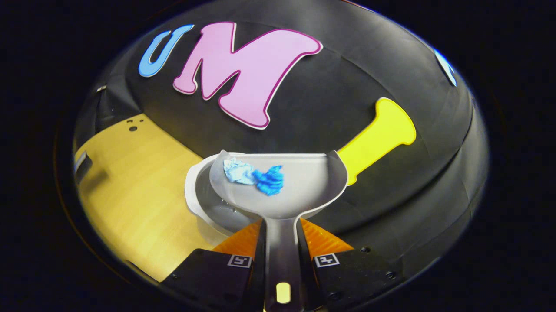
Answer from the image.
i need the depth for the point at (x=211, y=136)
A) 0.081 m B) 0.174 m C) 0.811 m D) 0.376 m
D
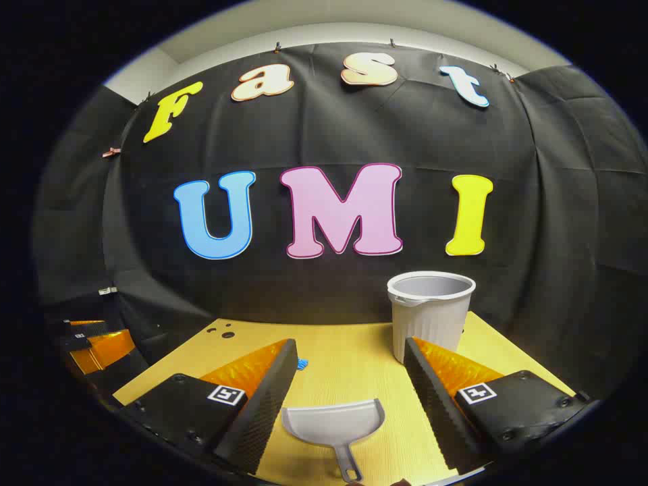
i need the depth for the point at (x=279, y=314)
A) 0.364 m B) 0.765 m C) 0.251 m D) 0.528 m
B
